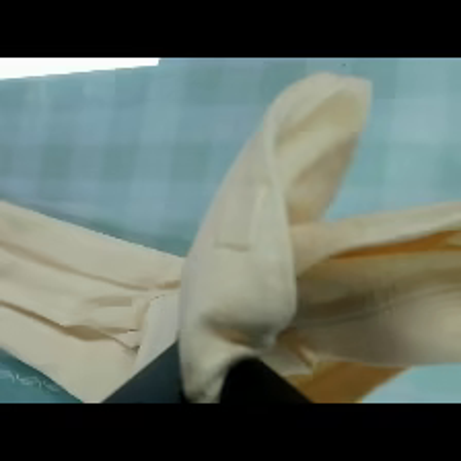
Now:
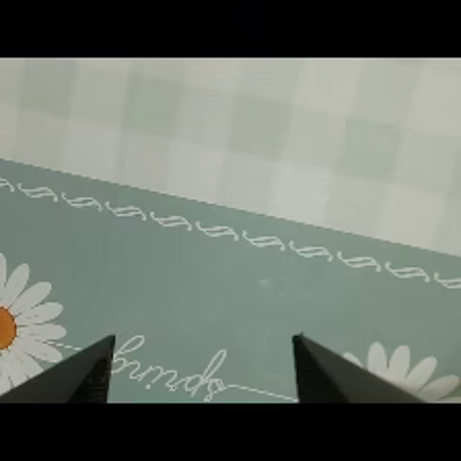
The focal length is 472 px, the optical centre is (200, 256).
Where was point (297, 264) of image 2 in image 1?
out of view
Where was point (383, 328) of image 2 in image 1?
out of view
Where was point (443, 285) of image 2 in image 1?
out of view
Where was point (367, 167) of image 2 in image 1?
out of view
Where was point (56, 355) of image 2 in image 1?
out of view
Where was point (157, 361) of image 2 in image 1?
out of view
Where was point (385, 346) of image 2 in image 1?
out of view
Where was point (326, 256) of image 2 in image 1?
out of view
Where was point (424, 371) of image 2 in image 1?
out of view
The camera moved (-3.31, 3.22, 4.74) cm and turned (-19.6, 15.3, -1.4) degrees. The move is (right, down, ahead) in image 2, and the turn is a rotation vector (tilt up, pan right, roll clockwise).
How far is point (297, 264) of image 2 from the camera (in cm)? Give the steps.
In image 1: out of view, so can't triangulate
Depth by eye: about 36.2 cm
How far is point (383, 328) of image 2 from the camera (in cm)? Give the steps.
In image 1: out of view, so can't triangulate
Depth by eye: about 36.3 cm
